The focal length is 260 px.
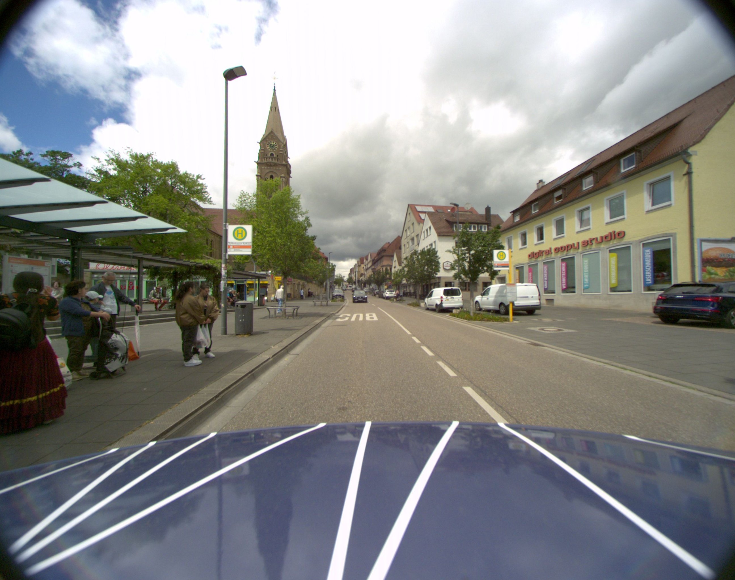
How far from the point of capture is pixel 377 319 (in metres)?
14.4

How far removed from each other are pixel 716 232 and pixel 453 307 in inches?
478

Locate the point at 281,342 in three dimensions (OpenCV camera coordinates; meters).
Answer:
(-2.59, 1.48, 7.62)

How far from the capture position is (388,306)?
81.5ft

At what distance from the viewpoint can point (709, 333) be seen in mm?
8237

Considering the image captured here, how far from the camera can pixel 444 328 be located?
10863 mm

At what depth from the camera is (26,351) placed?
2480mm

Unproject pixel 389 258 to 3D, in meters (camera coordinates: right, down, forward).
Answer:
(5.55, -9.25, 69.12)

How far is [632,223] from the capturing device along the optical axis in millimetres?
14431

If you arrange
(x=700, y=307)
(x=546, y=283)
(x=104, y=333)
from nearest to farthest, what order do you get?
(x=104, y=333), (x=700, y=307), (x=546, y=283)

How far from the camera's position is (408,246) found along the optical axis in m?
51.3

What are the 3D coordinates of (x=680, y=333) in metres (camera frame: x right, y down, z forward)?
(10.13, 1.32, 8.38)

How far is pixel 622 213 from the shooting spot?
601 inches

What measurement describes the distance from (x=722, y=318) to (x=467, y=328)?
25.0ft

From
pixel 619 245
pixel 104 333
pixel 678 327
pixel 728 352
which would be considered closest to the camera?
pixel 104 333

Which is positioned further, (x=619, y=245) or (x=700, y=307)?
(x=619, y=245)

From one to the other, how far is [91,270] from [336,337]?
34.0 metres

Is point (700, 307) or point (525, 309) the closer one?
point (700, 307)

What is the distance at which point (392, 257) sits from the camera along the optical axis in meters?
69.2

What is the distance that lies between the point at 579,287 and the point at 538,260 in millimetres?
4504

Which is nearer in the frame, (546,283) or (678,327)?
(678,327)

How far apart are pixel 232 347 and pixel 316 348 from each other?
2.24 meters

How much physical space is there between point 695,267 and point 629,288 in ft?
10.1
